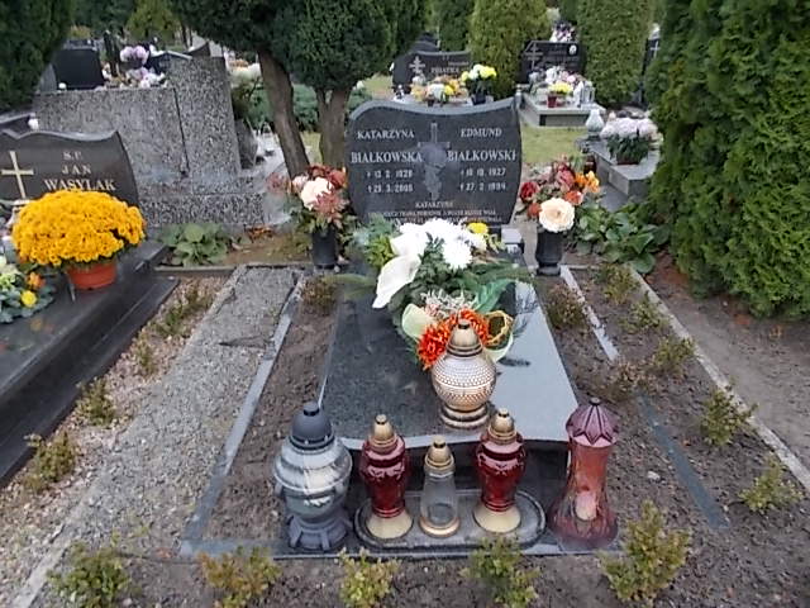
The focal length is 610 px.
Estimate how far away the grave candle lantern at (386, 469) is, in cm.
147.3
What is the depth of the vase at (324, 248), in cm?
317.1
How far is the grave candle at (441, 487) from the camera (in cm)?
158.2
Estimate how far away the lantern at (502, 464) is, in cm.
148.8
